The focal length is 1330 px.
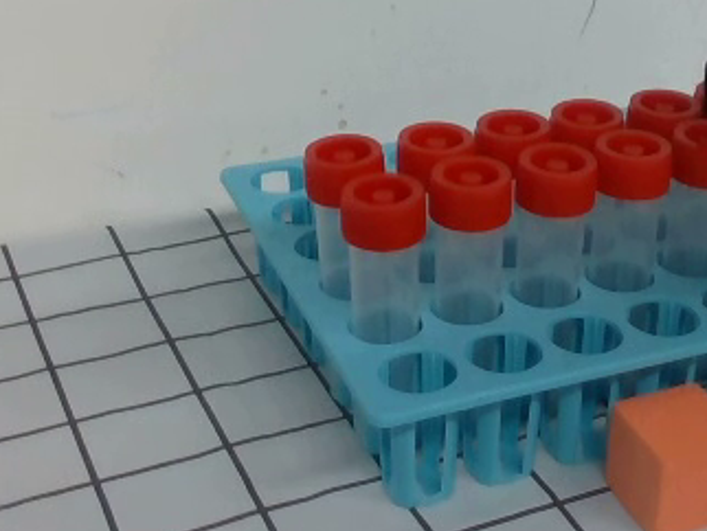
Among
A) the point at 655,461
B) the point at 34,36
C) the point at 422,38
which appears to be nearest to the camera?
the point at 655,461

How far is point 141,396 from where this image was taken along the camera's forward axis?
1.671ft

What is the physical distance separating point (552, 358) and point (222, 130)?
24.7 cm

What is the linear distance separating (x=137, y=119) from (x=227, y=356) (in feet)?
0.450

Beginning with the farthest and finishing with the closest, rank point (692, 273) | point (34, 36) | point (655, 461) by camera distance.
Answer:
point (34, 36) → point (692, 273) → point (655, 461)

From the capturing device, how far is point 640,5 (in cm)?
69.6

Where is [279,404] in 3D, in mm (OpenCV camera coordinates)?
(-27, 52, 503)

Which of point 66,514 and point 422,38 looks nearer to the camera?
point 66,514

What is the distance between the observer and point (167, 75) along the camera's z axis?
1.994 feet

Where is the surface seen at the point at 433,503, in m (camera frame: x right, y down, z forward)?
(0.027, 0.081, 0.453)

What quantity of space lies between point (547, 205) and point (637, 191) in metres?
0.034

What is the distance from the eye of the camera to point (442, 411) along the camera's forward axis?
421 millimetres

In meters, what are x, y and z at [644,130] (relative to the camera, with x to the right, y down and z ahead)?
(0.108, -0.051, 0.491)

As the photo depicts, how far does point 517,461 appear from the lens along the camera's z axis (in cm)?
46.5

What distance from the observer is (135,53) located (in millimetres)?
597

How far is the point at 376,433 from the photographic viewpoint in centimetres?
45.9

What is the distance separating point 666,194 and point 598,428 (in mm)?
88

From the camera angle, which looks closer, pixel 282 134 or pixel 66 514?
pixel 66 514

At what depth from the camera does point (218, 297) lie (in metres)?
0.574

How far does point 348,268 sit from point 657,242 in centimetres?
11.7

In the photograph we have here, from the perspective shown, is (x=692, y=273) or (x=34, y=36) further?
(x=34, y=36)

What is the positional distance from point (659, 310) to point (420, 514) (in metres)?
0.114

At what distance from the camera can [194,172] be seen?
0.636 m
